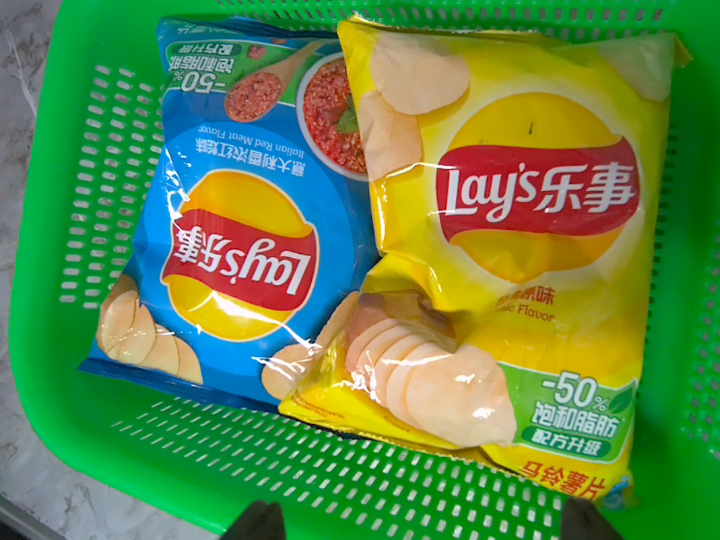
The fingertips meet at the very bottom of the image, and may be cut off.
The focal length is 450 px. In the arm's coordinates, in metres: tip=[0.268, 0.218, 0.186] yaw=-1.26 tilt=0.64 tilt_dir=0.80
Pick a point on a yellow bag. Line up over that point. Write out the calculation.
Yellow bag: pixel (482, 355)
Spot straight below the gripper: (497, 425)
Offset right in the picture ~ -0.003 m
Offset up in the picture ~ 0.025 m
Picture right, in the arm's axes = (cos(yaw), sin(yaw)) = (cos(-1.26), sin(-1.26)) = (0.306, -0.952)
Picture up, in the arm's axes = (-sin(yaw), cos(yaw)) = (0.952, 0.306)
Move = offset right * picture right + offset up * picture up = -0.003 * (0.306, -0.952) + 0.025 * (0.952, 0.306) = (0.023, 0.011) m
New position = tip + move = (0.268, 0.218) + (0.023, 0.011) = (0.291, 0.229) m
Length of the move = sqrt(0.023**2 + 0.011**2) = 0.025 m
Already lined up (within 0.02 m)? 0.025 >= 0.02, so no
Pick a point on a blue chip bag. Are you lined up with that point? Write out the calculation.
Blue chip bag: pixel (253, 235)
Spot straight below the gripper: (497, 425)
Offset right in the picture ~ -0.118 m
Offset up in the picture ~ 0.075 m
Picture right, in the arm's axes = (cos(yaw), sin(yaw)) = (cos(-1.26), sin(-1.26)) = (0.306, -0.952)
Picture up, in the arm's axes = (-sin(yaw), cos(yaw)) = (0.952, 0.306)
Move = offset right * picture right + offset up * picture up = -0.118 * (0.306, -0.952) + 0.075 * (0.952, 0.306) = (0.035, 0.135) m
New position = tip + move = (0.268, 0.218) + (0.035, 0.135) = (0.303, 0.353) m
Length of the move = sqrt(0.035**2 + 0.135**2) = 0.139 m
Lined up (within 0.02 m)? 0.139 >= 0.02, so no
